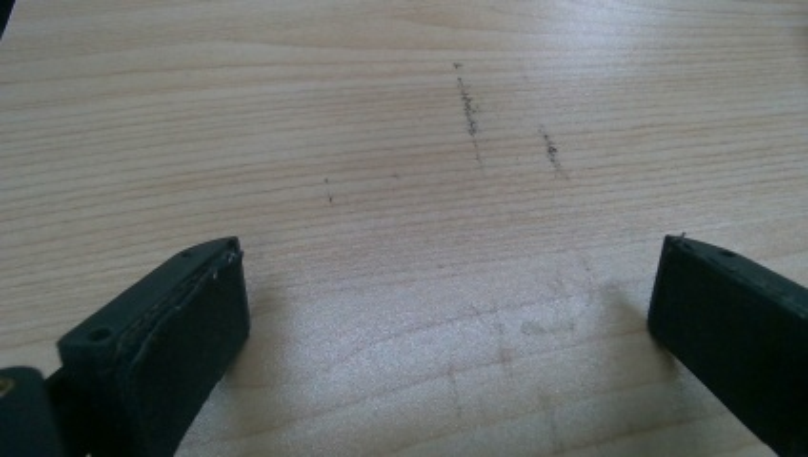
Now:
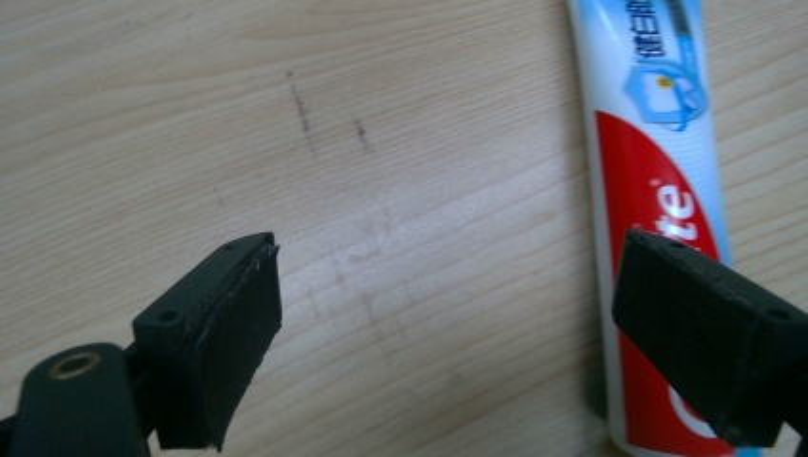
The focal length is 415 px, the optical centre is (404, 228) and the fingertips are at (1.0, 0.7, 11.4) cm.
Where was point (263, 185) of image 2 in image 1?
[400, 190]
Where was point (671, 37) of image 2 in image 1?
out of view
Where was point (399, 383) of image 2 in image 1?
out of view
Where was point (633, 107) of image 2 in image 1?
out of view
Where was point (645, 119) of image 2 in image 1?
out of view
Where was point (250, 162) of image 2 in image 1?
[385, 156]
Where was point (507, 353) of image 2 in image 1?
out of view
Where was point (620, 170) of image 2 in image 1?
out of view
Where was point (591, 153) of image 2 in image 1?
out of view
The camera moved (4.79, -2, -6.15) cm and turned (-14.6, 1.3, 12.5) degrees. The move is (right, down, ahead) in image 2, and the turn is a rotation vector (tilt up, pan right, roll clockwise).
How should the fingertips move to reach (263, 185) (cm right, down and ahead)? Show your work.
In image 1: (400, 190)
Lens distortion: small
With the camera's turn undone = (400, 190) rotated by (14.6, -1.3, -12.5) degrees = (369, 82)
Shift in x = 369 − 263 = 106 px
Pixels from centre = 369 − 404 = -35 px
Depth = (focal length × move right − pixels from centre × move ahead) / shift = (415 × 4.79 − (-35) × (-6.15)) / 106 = (1987.85 − 215.25) / 106 = 1772.6 / 106 = 16.7 cm
Right of the camera = (x − centre x) × depth / focal length = (263 − 404) × 16.7 / 415 = -5.7 cm
Down from the camera = (y − centre y) × depth / focal length = (185 − 228) × 16.7 / 415 = -1.7 cm
Offset = (right, down, depth) − fingertips = (-5.7, -1.7, 16.7) − (1.0, 0.7, 11.4) = (-6.7, -2.4, 5.3) cm
Would closing now pinch that exact spot? no
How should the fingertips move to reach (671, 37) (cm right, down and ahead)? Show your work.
In image 1: out of view, so can't triangulate
Depth ≈ 14.9 cm
Right of the camera ≈ 9.7 cm
Down from the camera ≈ -7.0 cm
Offset = (right, down, depth) − fingertips = (9.7, -7.0, 14.9) − (1.0, 0.7, 11.4) = (8.7, -7.7, 3.5) cm
Would closing now pinch that exact spot? no
